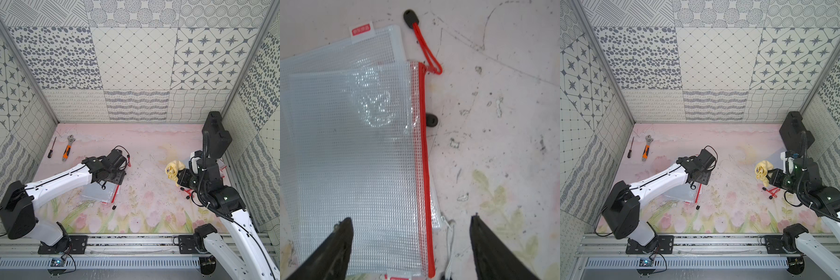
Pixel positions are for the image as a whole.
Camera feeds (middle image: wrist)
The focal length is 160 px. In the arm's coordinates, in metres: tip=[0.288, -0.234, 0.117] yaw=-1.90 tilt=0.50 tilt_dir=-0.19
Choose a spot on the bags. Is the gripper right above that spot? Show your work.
Bags: pixel (348, 145)
Where the gripper would land: (417, 183)
Gap right in the image ≈ -0.085 m
Gap up in the image ≈ 0.043 m
Image right, in the arm's axes = (cos(yaw), sin(yaw)) = (cos(-1.90), sin(-1.90)) = (-0.323, -0.946)
Image up, in the arm's axes = (-sin(yaw), cos(yaw)) = (0.946, -0.323)
Move = gap right × image right + gap up × image up = -0.085 × (-0.323, -0.946) + 0.043 × (0.946, -0.323) = (0.068, 0.067) m
New position = tip + move = (0.288, -0.234) + (0.068, 0.067) = (0.356, -0.167) m
Length of the move = √(0.068² + 0.067²) = 0.095 m
Lined up (within 0.02 m)? 0.095 ≥ 0.02, so no
